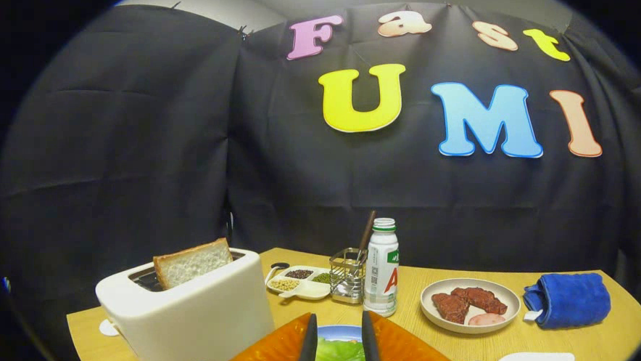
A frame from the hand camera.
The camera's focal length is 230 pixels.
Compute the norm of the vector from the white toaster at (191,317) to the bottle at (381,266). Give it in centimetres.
29.9
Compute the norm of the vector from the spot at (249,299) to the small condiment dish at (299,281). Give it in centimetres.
26.9
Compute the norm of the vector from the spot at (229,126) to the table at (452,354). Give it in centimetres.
113.9
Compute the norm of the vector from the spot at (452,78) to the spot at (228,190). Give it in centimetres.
100.7
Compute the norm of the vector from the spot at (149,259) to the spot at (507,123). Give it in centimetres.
130.3
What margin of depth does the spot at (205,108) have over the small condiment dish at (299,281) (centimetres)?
36.7
